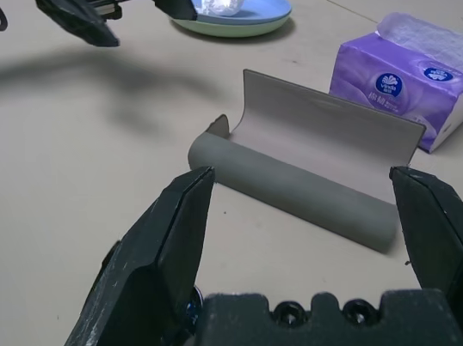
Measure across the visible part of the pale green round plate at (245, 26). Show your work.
Actual size ≈ 13.1 cm
Opposite edges: (186, 28), (281, 26)
Size in pixels = √((281 − 186)² + (28 − 26)²) = 95 px
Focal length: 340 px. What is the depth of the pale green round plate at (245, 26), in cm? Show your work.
Depth = focal length × actual size ÷ size in pixels = 340 × 13.1 ÷ 95 = 46.9 cm
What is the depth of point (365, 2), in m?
0.679
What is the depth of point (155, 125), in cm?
29.7
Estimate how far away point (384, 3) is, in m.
0.680
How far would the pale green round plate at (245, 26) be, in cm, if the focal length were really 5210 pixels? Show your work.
Depth = focal length × actual size ÷ size in pixels = 5210 × 13.1 ÷ 95 = 718.4 cm
